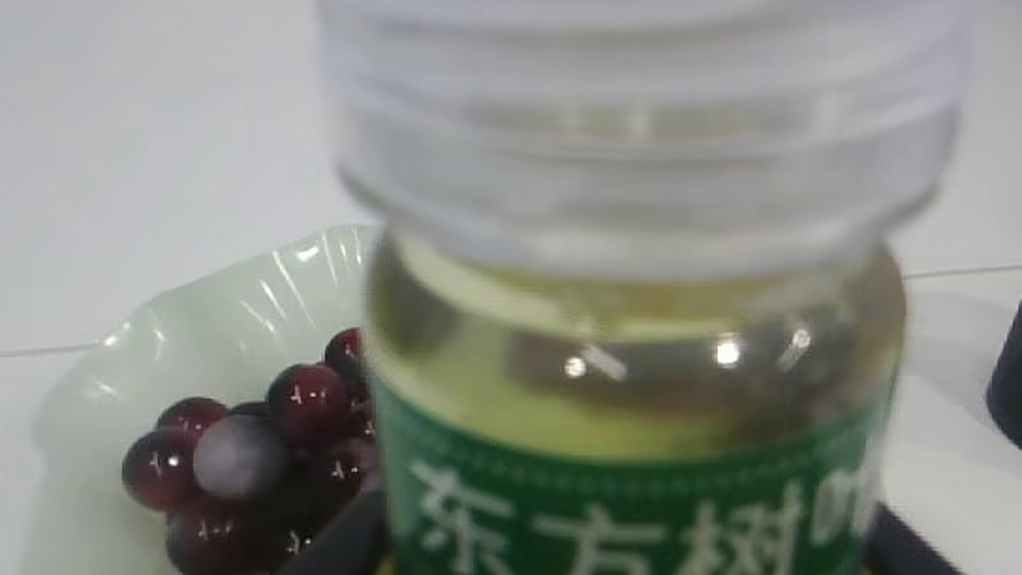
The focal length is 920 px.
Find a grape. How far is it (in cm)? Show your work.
Pixel: (156, 468)
Edge pixels: (156, 430), (162, 510)
Span in pixels = sqrt((162 - 156)**2 + (510 - 430)**2) = 80 px
Actual span ~ 1.8 cm
Depth = focal length * actual span / span in pixels = 920 * 1.8 / 80 = 20.7 cm
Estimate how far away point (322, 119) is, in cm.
56.5
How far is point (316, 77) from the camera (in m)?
0.62
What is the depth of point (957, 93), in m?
0.67
